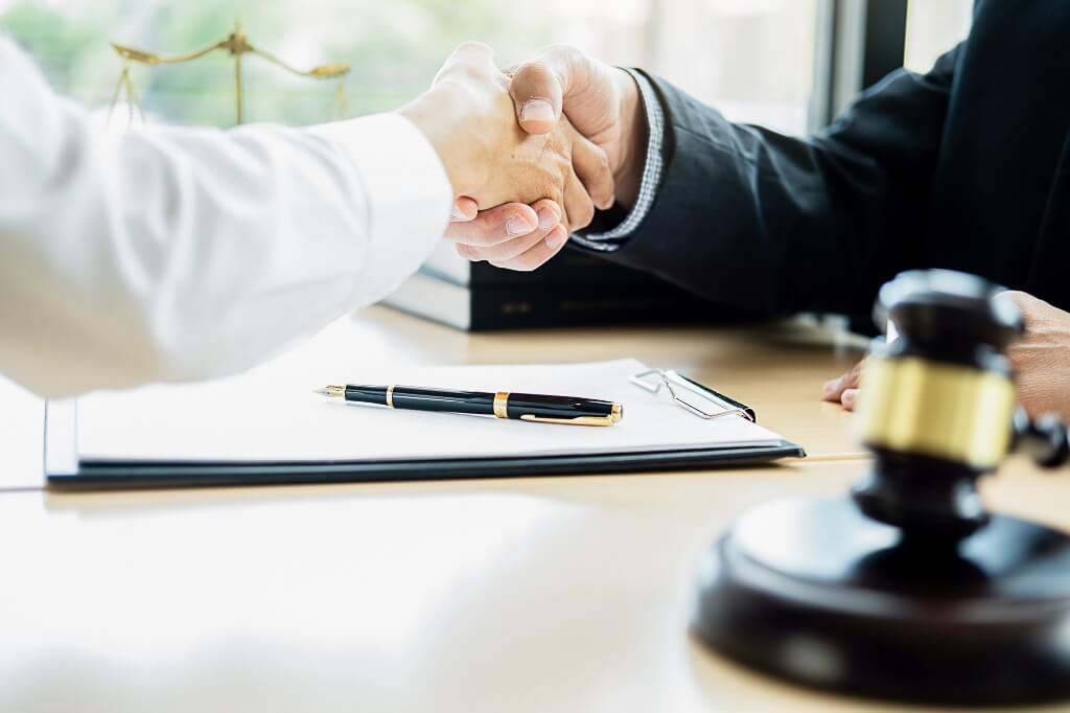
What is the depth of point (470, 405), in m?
0.770
